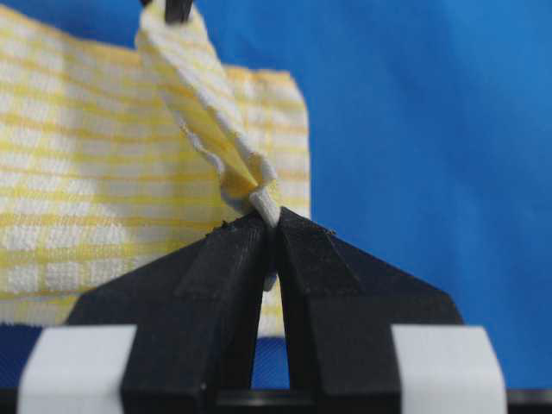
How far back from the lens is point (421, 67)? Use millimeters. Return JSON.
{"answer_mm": 295}
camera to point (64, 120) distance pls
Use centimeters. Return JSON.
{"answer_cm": 20.8}
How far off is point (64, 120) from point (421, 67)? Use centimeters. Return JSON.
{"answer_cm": 18.7}
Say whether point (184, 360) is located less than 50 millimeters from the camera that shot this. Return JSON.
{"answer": false}
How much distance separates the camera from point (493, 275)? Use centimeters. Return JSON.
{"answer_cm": 24.9}
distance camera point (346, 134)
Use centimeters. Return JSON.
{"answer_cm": 26.1}
